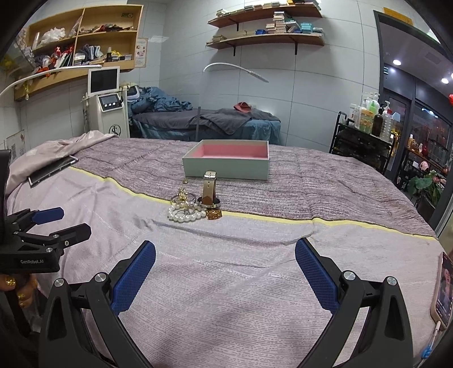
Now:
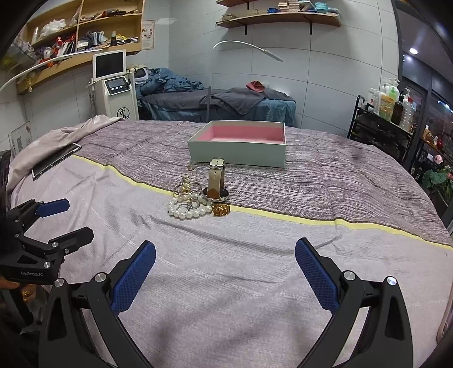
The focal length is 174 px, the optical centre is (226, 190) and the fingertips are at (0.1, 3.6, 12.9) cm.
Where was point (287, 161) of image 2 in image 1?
[271, 174]
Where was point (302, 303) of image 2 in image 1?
[287, 281]
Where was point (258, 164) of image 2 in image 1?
[245, 178]
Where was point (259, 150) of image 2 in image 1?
[245, 165]
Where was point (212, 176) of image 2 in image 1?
[206, 185]
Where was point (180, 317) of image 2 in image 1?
[184, 298]
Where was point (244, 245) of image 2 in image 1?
[235, 240]
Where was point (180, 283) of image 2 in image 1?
[182, 270]
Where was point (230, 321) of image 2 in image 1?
[227, 298]
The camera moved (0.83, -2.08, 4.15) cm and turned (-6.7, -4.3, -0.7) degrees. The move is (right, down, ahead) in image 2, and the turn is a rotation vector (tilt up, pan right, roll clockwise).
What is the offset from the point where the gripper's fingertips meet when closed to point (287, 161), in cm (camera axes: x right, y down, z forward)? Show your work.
Match in image 1: (271, 174)
Lens distortion: small
With the camera's turn undone = (271, 174) rotated by (6.7, 4.3, 0.7) degrees = (287, 153)
Disparity in y = 153 − 161 = -8 px, too small to triangulate
Estimated depth ≈ 33.9 cm
Right of the camera ≈ 12.6 cm
Down from the camera ≈ -6.0 cm
Offset = (right, down, depth) − fingertips = (12.6, -6.0, 33.9) − (0.1, 3.6, 12.9) = (12.5, -9.6, 21.0) cm
Between the fingers? no
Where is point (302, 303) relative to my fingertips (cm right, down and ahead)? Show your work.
Match in image 1: (287, 281)
Lens distortion: too large to triangulate
Estimated depth ≈ 11.5 cm
Right of the camera ≈ 6.5 cm
Down from the camera ≈ 9.7 cm
Offset = (right, down, depth) − fingertips = (6.5, 9.7, 11.5) − (0.1, 3.6, 12.9) = (6.4, 6.1, -1.4) cm
Between the fingers? no
